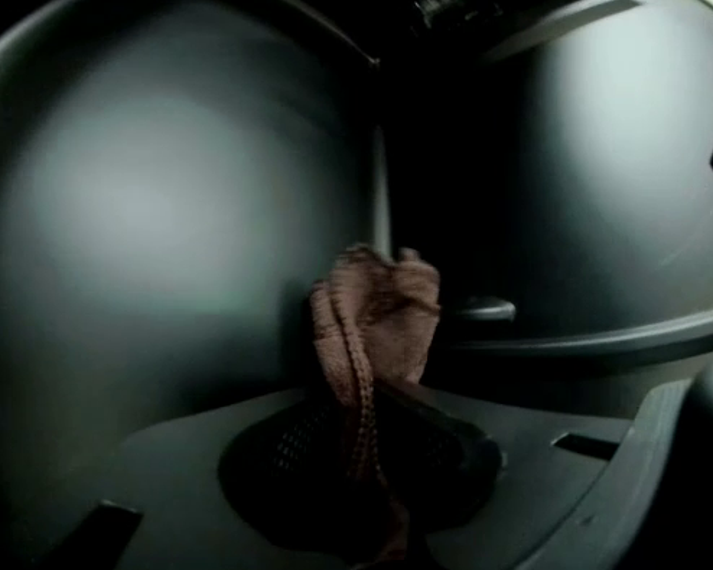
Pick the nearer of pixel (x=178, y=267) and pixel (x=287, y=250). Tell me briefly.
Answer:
Going with pixel (x=178, y=267).
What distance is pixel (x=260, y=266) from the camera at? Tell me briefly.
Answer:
About 11.0 centimetres.
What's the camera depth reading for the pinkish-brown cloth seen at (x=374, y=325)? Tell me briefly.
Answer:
Close to 11.0 centimetres.
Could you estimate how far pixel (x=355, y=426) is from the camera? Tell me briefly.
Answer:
It's about 9.4 centimetres away.
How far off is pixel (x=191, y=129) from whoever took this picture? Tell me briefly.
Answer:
8.4 centimetres.
